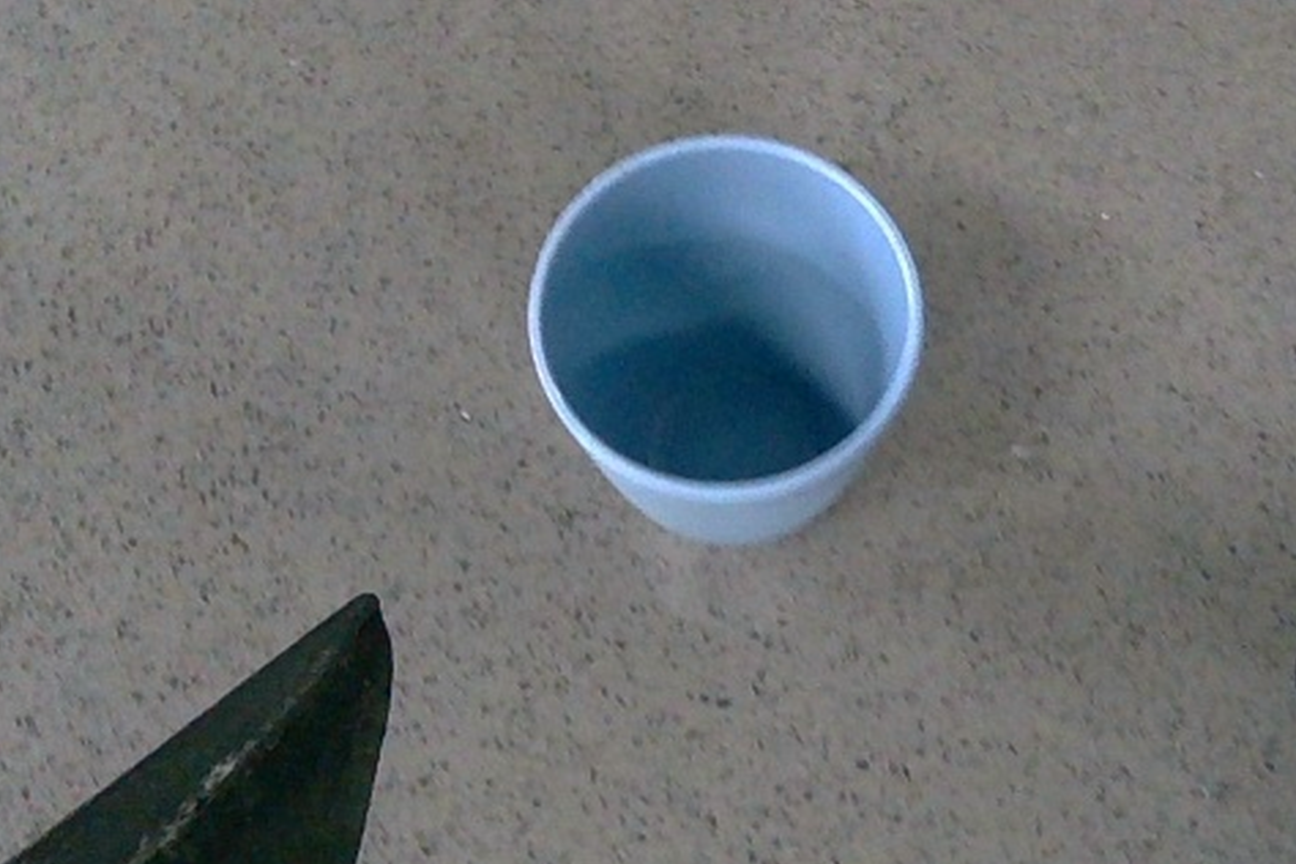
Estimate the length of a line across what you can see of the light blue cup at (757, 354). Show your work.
Real size: about 8.0 cm
Endpoints: (589, 186), (862, 459)
Size in the image = sqrt((862 - 589)^2 + (459 - 186)^2) = 386 px
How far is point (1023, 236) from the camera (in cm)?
33.9
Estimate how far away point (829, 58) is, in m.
0.363
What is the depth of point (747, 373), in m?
0.312
